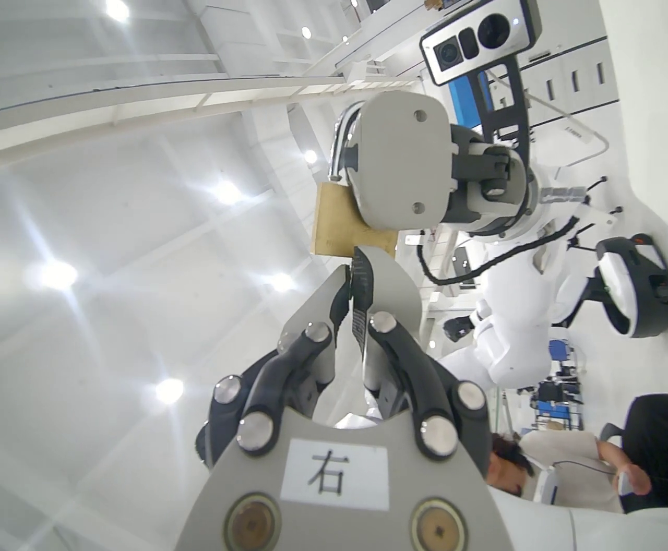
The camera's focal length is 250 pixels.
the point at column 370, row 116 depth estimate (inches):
4.0
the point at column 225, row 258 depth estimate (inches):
120.9
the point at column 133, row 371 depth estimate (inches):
89.0
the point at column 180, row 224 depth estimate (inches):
106.7
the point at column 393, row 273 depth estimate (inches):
4.2
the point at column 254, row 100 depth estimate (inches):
130.5
